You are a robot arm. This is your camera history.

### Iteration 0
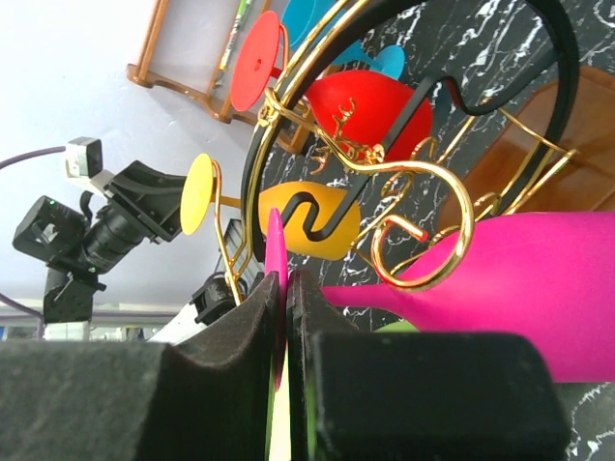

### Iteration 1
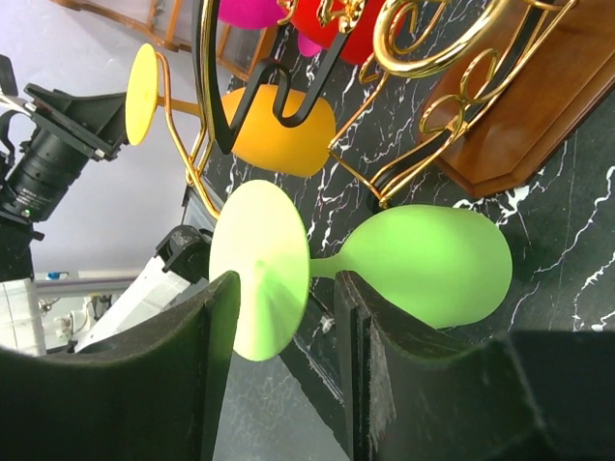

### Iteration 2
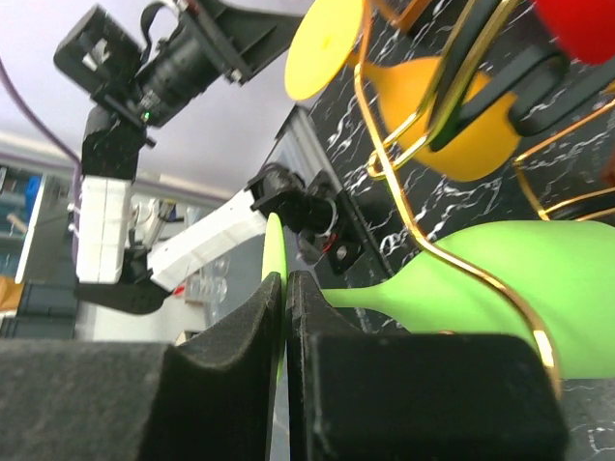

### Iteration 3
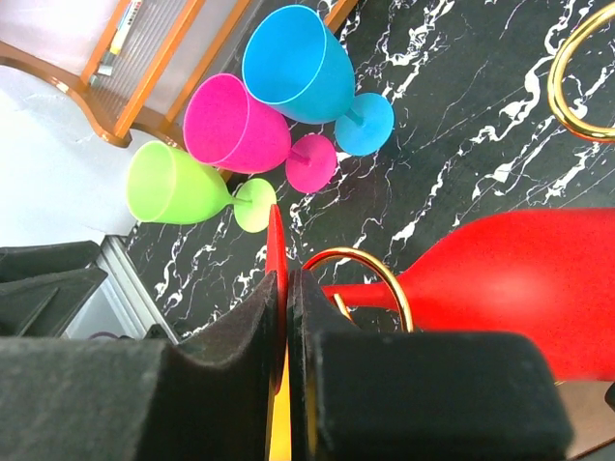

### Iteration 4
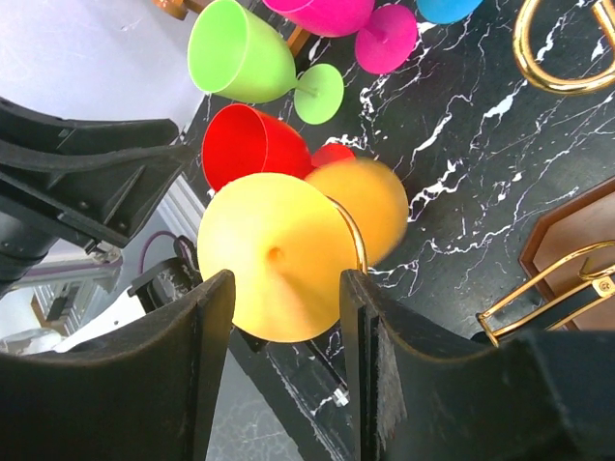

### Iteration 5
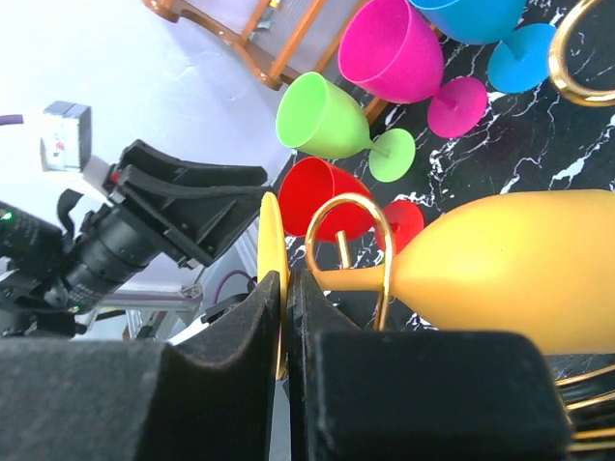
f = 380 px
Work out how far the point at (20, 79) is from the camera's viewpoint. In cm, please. 48.9cm.
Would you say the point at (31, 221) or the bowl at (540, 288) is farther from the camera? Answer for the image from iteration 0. The point at (31, 221).
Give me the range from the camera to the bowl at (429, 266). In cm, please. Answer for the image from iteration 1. 20.3cm.
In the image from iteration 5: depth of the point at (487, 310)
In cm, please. 15.3cm.
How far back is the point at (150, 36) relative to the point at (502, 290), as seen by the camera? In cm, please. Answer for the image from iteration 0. 50.6cm.
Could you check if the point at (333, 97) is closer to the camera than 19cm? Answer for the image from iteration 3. No.
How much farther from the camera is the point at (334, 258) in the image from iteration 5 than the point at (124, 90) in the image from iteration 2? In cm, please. 17.5cm.
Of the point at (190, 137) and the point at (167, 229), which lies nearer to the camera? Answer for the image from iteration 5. The point at (167, 229).
